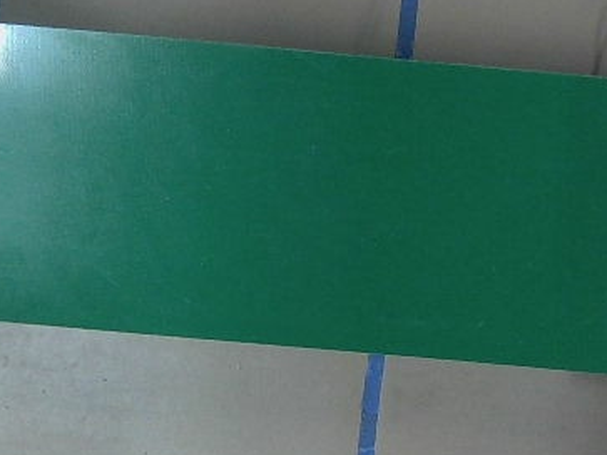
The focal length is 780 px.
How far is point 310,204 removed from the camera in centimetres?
38.9

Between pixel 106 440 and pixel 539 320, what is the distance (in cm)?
26.5

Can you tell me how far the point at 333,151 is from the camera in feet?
1.268

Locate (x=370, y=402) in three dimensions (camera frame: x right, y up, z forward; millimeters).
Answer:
(40, -105, 465)

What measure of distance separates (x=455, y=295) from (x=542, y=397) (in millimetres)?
121

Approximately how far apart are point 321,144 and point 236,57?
0.196ft

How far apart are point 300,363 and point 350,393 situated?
0.035 meters

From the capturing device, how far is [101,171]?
39.2 cm

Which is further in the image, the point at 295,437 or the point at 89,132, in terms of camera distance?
the point at 295,437

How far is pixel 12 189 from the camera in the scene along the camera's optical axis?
0.394m

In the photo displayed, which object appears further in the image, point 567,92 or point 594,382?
point 594,382

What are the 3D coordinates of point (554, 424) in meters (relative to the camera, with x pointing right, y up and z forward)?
(0.151, -0.118, 0.464)

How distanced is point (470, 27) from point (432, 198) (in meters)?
0.125

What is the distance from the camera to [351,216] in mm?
388

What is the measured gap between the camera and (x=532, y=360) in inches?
15.30

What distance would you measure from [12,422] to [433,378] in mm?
255

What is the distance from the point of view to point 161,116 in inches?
15.31

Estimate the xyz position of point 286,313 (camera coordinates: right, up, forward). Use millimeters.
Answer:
(-8, -44, 393)

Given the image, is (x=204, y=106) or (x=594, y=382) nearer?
(x=204, y=106)

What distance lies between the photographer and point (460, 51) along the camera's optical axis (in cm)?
45.2

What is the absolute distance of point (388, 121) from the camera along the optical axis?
38.4cm
